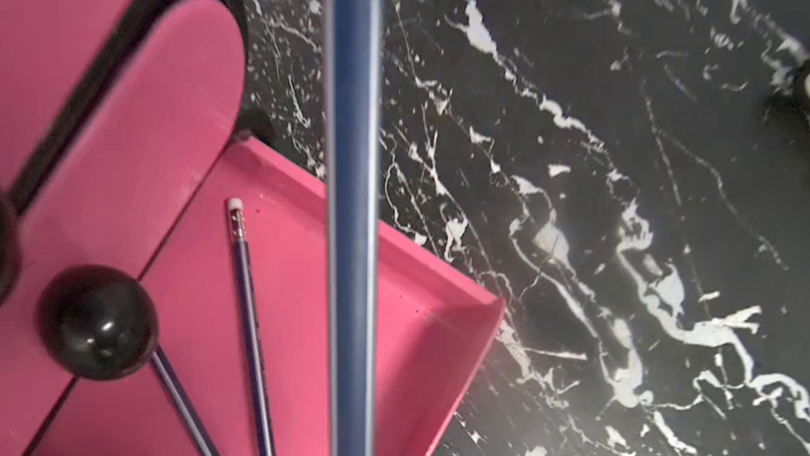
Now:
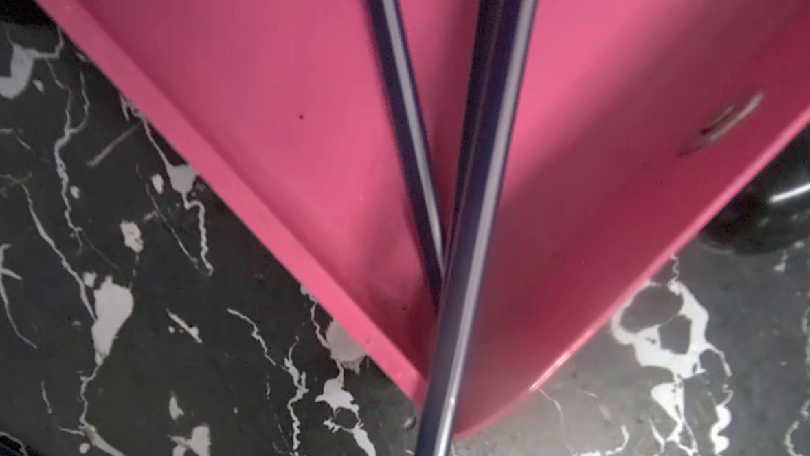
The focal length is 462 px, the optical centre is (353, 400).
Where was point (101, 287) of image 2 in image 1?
out of view
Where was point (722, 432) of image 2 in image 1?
out of view
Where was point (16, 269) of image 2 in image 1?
out of view
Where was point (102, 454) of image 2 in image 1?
out of view
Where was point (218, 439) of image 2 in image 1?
out of view
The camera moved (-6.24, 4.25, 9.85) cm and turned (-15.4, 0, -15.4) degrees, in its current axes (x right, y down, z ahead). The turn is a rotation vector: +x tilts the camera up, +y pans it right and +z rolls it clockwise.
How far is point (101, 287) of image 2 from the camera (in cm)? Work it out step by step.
Match in image 1: out of view, so can't triangulate
Depth by eye ≈ 13.1 cm
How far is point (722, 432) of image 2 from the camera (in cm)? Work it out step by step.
Match in image 1: out of view, so can't triangulate
Depth by eye ≈ 13.6 cm
